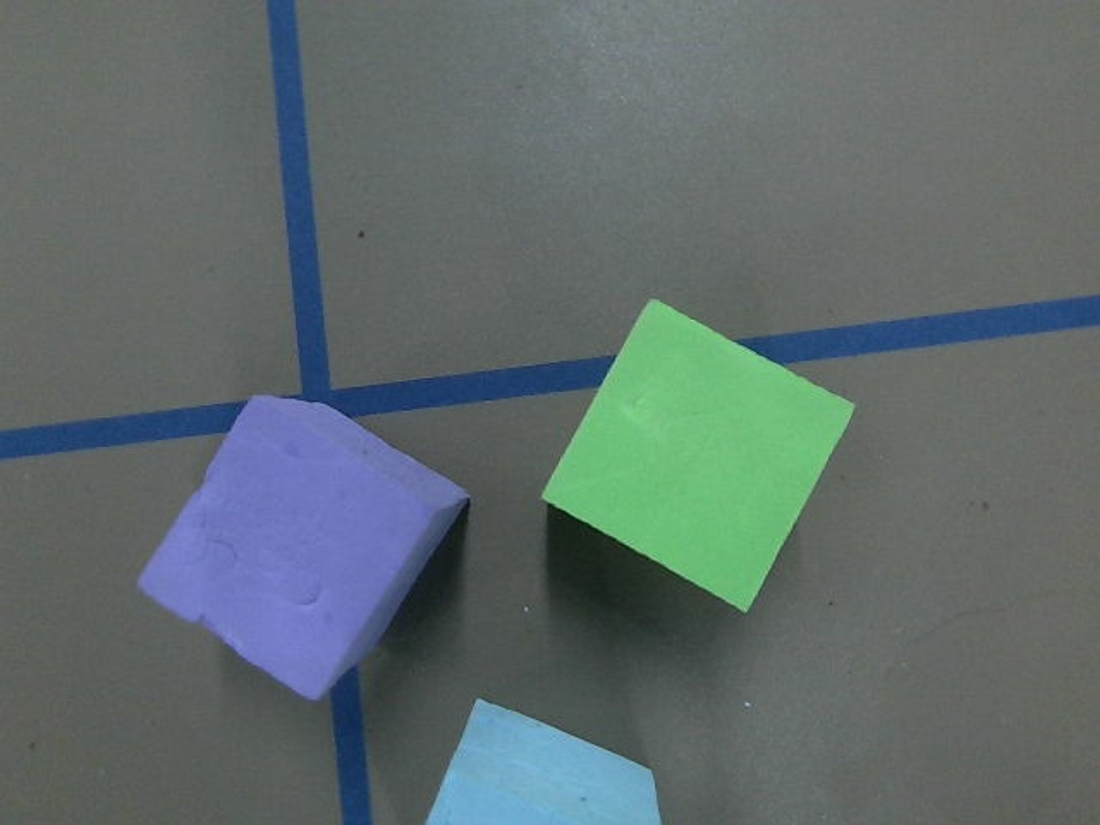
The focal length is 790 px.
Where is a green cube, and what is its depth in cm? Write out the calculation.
Location: (696, 454)
Opposite edges: (594, 399), (801, 508)
Apparent size = √((801 - 594)² + (508 - 399)²) = 234 px
Actual size ≈ 5.9 cm
Distance = focal length · actual size / apparent size = 790 · 5.9 / 234 = 19.9 cm
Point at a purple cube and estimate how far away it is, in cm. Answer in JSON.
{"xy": [306, 533], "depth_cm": 21.0}
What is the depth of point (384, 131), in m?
0.272
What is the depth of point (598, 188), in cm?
26.8
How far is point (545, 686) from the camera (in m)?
0.261
